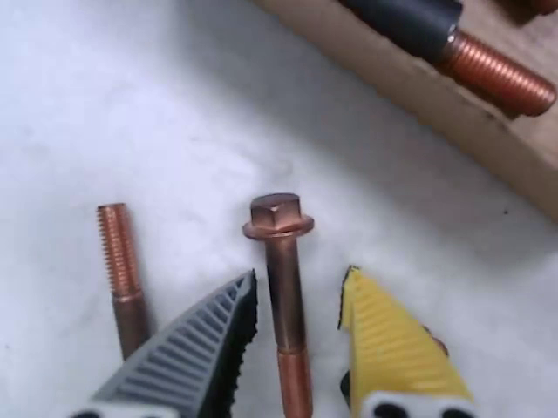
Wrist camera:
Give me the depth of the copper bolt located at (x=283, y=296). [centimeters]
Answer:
Around 11.1 centimeters.
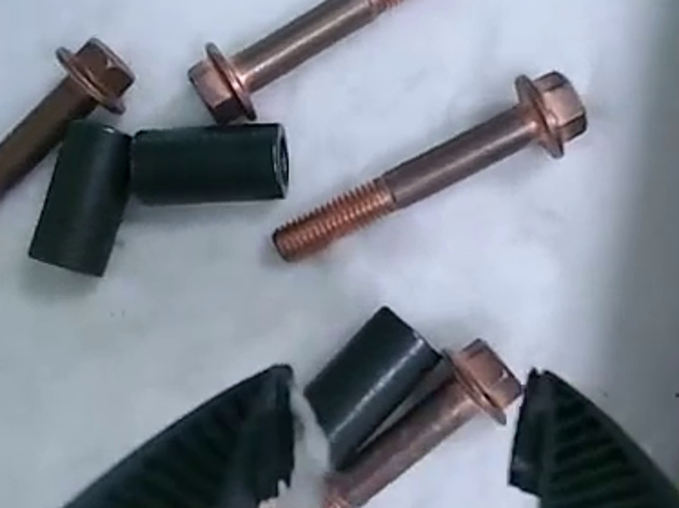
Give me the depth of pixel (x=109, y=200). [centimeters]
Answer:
Around 18.5 centimeters.
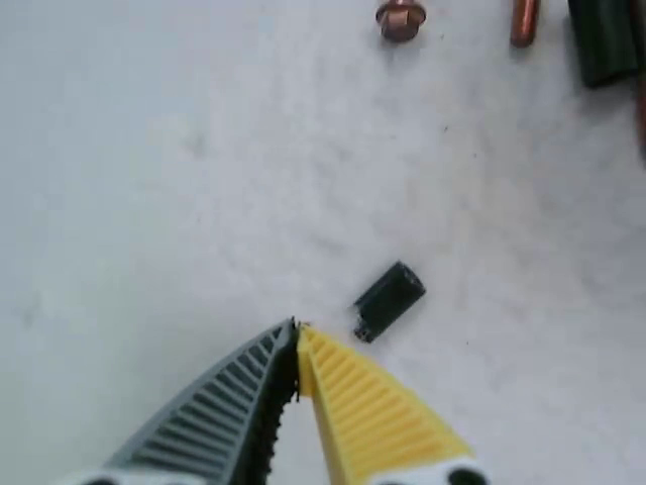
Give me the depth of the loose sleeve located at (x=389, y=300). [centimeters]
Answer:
Around 18.7 centimeters.
